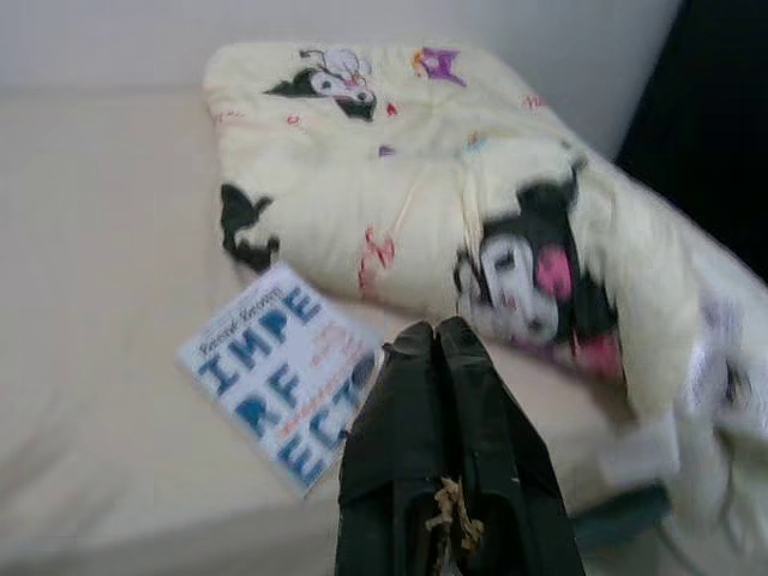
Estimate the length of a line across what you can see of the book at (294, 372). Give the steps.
Physical span ≈ 14.4 cm
Opposite edges: (238, 425), (351, 320)
Span in pixels = √((351 - 238)² + (425 - 320)²) = 154 px
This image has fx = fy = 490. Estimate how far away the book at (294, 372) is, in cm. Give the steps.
Depth = focal length · physical span / span in pixels = 490 · 14.4 / 154 = 45.8 cm
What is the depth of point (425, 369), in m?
0.08
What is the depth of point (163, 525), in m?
0.39
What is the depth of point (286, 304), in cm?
51.3
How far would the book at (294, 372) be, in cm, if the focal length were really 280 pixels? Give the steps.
Depth = focal length · physical span / span in pixels = 280 · 14.4 / 154 = 26.2 cm
